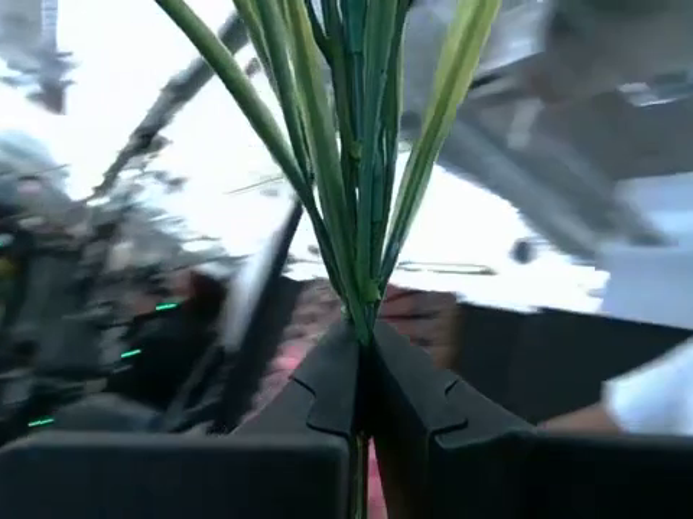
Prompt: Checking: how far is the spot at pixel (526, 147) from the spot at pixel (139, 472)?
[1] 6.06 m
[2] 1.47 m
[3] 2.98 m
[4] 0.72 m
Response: [3]

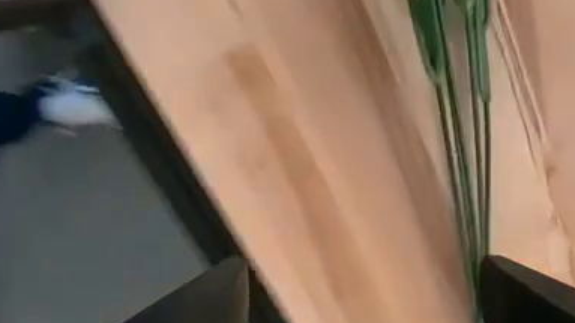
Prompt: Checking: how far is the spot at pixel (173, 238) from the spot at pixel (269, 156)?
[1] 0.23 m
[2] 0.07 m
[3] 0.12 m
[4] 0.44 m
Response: [2]

